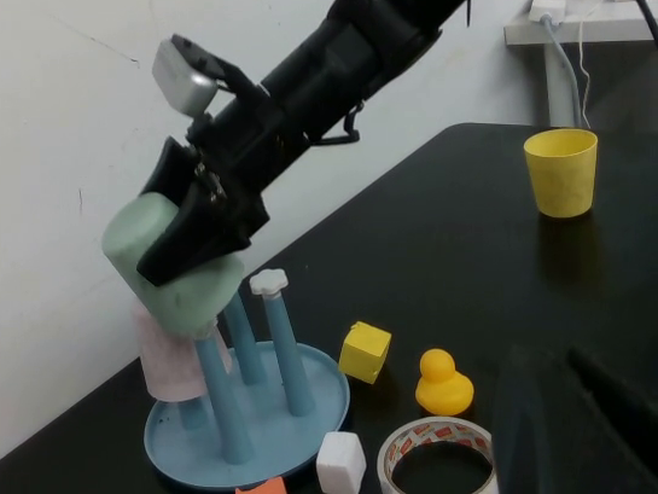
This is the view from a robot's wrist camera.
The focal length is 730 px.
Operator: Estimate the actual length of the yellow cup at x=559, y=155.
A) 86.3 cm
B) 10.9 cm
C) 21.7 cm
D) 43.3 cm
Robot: B) 10.9 cm
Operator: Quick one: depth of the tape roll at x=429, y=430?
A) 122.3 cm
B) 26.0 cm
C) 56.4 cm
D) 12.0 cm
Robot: C) 56.4 cm
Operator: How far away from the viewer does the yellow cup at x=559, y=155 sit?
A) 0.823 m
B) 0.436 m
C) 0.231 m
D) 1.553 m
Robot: A) 0.823 m
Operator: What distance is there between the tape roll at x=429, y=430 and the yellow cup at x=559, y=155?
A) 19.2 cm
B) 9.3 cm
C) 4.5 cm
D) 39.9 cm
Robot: D) 39.9 cm
